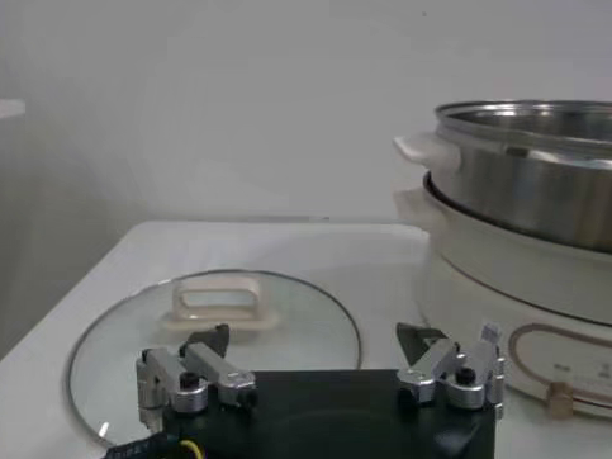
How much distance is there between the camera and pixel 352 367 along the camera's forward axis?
393 mm

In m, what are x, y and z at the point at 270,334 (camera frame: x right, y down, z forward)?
(-0.038, 0.109, 0.435)

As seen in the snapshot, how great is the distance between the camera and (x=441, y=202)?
375mm

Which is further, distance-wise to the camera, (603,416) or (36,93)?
(36,93)

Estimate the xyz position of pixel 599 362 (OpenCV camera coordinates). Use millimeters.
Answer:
(214, 96, 309)

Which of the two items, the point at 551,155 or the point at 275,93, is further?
the point at 275,93

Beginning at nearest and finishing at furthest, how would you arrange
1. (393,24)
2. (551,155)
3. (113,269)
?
(551,155) → (113,269) → (393,24)

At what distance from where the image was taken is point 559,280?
30.6 centimetres

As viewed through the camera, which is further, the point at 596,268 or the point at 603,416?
the point at 603,416

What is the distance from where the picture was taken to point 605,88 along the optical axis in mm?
647

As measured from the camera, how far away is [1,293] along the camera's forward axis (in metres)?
0.83

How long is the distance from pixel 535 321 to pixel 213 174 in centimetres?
54.3

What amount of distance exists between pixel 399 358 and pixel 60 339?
34.6 cm

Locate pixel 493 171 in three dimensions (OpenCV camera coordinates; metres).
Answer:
(0.143, -0.044, 0.324)

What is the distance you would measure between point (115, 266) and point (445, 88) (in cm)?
55.7

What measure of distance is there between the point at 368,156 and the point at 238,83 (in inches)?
9.42

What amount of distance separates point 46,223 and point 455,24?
0.78 metres

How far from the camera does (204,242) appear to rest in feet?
2.13

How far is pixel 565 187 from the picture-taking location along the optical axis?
287mm

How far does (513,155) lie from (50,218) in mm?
774

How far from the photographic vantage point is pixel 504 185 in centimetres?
31.8

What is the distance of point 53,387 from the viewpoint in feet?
1.17

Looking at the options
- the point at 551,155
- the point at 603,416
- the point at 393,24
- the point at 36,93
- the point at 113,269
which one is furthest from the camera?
the point at 36,93
